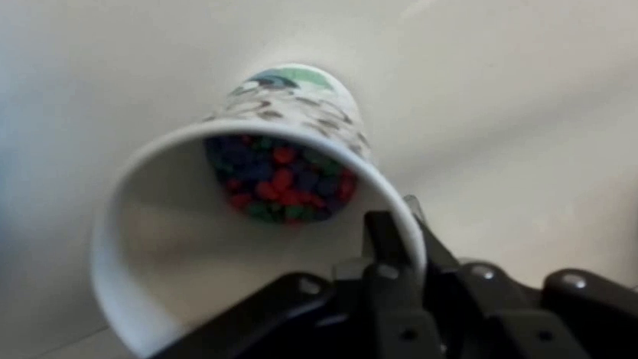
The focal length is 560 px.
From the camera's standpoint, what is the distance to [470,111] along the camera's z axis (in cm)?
24.9

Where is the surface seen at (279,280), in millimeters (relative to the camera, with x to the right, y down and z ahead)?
(-9, 22, 123)

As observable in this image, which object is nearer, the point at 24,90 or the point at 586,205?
the point at 24,90

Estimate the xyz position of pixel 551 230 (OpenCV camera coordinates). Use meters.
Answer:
(0.115, 0.025, 0.283)

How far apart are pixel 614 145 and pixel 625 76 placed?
33 mm

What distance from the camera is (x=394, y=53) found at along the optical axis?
234 millimetres

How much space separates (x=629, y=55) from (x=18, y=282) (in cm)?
30.2

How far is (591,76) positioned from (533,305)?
15.6cm

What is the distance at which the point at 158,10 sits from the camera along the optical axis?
216 millimetres

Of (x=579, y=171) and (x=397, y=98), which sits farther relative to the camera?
(x=579, y=171)

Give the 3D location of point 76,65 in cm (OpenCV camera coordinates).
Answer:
(-9.8, -4.6, 22.4)

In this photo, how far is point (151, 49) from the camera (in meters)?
0.22

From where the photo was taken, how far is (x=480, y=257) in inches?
11.40

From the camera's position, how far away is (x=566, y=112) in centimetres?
25.3

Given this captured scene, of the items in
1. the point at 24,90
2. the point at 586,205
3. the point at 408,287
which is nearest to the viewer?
the point at 408,287

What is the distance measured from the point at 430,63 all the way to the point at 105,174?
15.1 centimetres

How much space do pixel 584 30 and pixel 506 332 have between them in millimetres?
176

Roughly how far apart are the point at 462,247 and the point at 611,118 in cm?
8.9

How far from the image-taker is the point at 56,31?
21.7cm

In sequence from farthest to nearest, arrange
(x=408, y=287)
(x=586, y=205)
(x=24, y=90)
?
(x=586, y=205) > (x=24, y=90) > (x=408, y=287)

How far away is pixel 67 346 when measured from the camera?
0.982 ft

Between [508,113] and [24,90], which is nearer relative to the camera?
[24,90]

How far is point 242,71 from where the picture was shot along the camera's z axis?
23.2 centimetres
